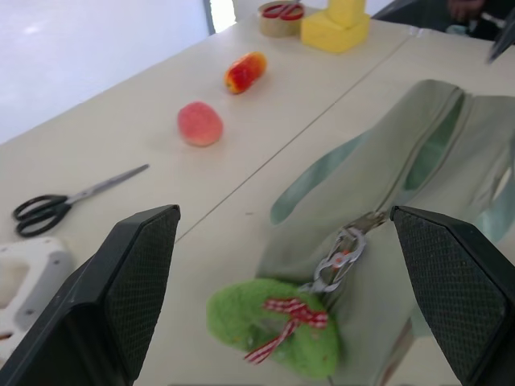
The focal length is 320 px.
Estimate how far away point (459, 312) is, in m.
0.069
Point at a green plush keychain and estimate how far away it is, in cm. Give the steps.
Pixel: (278, 324)
Endpoints: (207, 304), (339, 342)
Apparent size = √((339 − 207)² + (342 − 304)²) = 137 px
True size ≈ 7.1 cm
Distance from the camera = focal length × true size ÷ apparent size = 320 × 7.1 ÷ 137 = 16.6 cm
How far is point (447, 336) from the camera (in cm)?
7.3
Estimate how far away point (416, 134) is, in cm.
22.0
